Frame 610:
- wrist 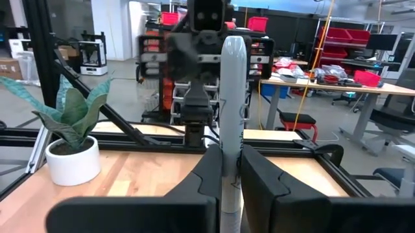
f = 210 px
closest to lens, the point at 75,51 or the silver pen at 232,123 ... The silver pen at 232,123
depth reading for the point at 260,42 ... 0.3 meters
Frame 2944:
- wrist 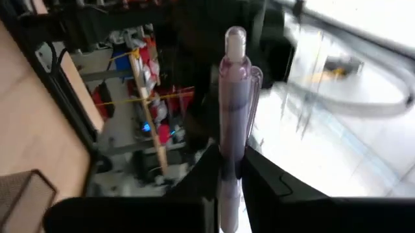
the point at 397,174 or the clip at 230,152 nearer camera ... The clip at 230,152
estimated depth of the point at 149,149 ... 3.4 meters
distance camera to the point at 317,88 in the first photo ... 2.1 meters
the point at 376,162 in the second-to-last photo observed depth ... 2.2 meters
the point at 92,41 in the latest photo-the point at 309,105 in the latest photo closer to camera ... The point at 92,41 in the latest photo
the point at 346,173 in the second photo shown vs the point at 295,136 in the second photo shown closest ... The point at 346,173 in the second photo shown
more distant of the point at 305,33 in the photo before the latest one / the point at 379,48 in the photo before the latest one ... The point at 305,33 in the photo before the latest one
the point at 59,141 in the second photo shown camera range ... 0.5 meters
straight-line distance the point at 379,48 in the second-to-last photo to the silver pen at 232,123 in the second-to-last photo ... 4.8 meters
